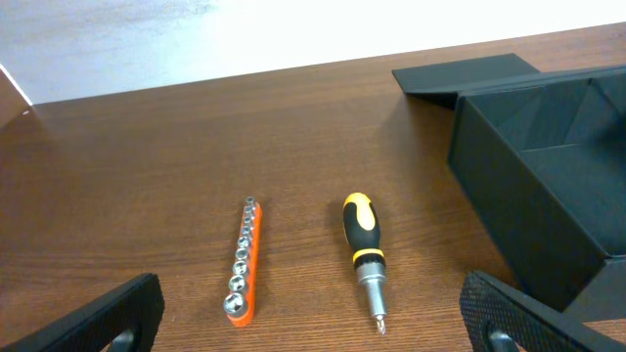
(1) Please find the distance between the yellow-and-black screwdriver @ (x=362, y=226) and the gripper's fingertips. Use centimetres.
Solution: It measures 17.1cm.
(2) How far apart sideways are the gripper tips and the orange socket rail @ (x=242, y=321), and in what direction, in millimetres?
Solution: 53mm to the left.
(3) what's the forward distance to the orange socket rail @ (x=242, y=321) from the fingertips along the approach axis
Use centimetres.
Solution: About 9.3cm, forward only.
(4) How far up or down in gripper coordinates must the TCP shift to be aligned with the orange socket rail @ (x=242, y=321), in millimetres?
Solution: Move the gripper 128mm down.
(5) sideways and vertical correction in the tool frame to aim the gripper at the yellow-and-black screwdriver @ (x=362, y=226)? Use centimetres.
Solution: Shift 4.1cm to the right and 7.9cm down.
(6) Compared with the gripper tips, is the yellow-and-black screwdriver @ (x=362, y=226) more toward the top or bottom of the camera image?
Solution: The yellow-and-black screwdriver @ (x=362, y=226) is nearer the top of the camera image than the gripper tips.
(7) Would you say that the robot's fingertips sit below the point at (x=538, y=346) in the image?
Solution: No.
